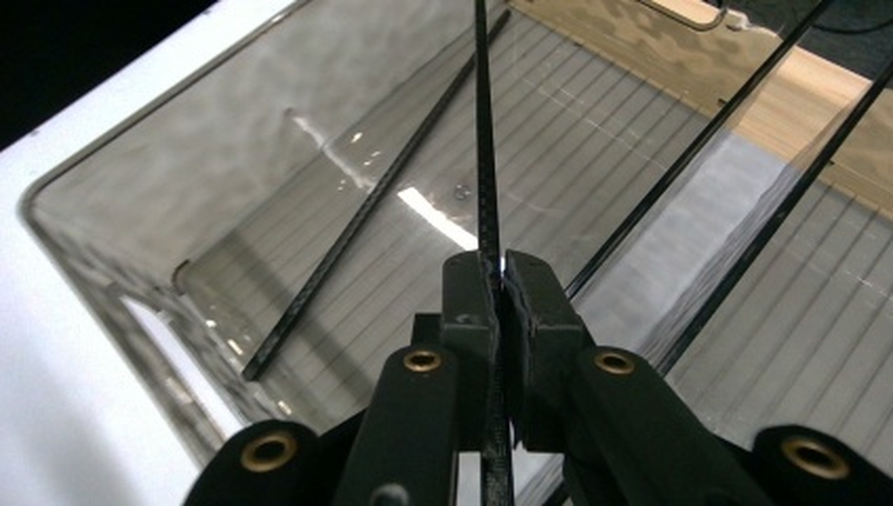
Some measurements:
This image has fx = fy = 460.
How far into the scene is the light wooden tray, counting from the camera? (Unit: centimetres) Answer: about 22.5 cm
